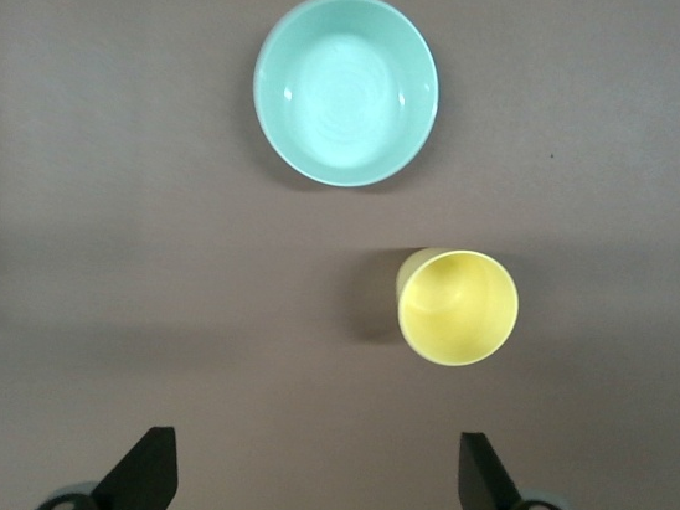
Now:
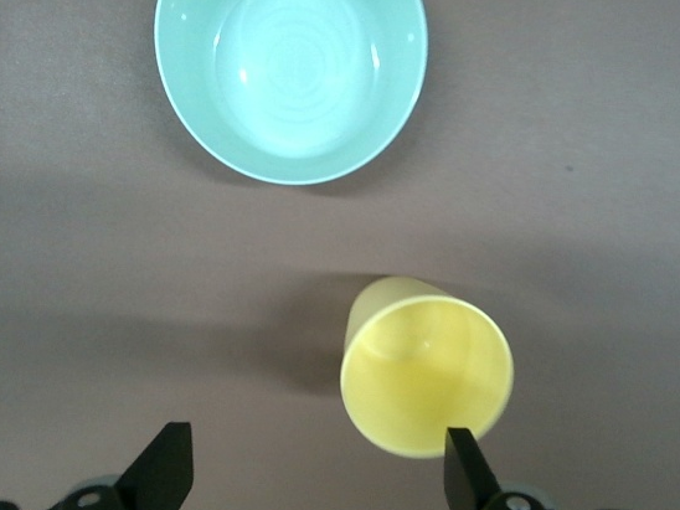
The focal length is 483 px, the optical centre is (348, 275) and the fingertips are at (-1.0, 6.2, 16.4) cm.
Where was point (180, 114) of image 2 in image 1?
[271, 140]
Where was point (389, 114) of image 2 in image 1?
[414, 130]
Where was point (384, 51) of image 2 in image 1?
[406, 86]
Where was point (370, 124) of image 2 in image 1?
[401, 138]
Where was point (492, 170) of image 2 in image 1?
[493, 163]
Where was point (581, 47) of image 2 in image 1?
[551, 66]
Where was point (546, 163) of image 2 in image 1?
[533, 154]
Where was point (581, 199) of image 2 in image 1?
[562, 178]
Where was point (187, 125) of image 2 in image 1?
[276, 148]
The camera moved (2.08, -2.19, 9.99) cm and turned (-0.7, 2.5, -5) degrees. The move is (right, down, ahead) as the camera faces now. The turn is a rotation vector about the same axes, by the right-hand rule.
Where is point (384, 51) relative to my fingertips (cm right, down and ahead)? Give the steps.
In image 1: (406, 86)
Lens distortion: small
Corrected for the turn = (406, 86) rotated by (0.7, -2.5, 5) degrees = (401, 85)
Shift in y = 85 - 51 = 34 px
Pixels from centre = 85 - 275 = -190 px
Depth = (focal length * move down - pixels from centre * move ahead) / shift = (483 * (-2.19) - (-190) * 9.99) / 34 = (-1057.77 - (-1898.1)) / 34 = 840.33 / 34 = 24.7 cm
Right of the camera ~ 1.8 cm
Down from the camera ~ -11.6 cm
From the fingertips = (right, down, depth) - fingertips = (1.8, -11.6, 24.7) - (-1.0, 6.2, 16.4) = (2.8, -17.8, 8.3) cm
Would closing now pinch that exact spot? no
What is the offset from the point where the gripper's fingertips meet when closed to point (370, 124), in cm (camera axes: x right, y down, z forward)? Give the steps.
In image 1: (401, 138)
Lens distortion: small
Corrected for the turn = (401, 138) rotated by (0.7, -2.5, 5) degrees = (392, 136)
Shift in x = 392 - 370 = 22 px
Pixels from centre = 392 - 348 = 44 px
Depth = (focal length * move right - pixels from centre * move ahead) / shift = (483 * 2.08 - 44 * 9.99) / 22 = (1004.64 - 439.56) / 22 = 565.08 / 22 = 25.7 cm
Right of the camera = (x - centre x) * depth / focal length = (370 - 348) * 25.7 / 483 = 1.2 cm
Down from the camera = (y - centre y) * depth / focal length = (124 - 275) * 25.7 / 483 = -8.0 cm
From the fingertips = (right, down, depth) - fingertips = (1.2, -8.0, 25.7) - (-1.0, 6.2, 16.4) = (2.2, -14.2, 9.3) cm
Would closing now pinch that exact spot? no
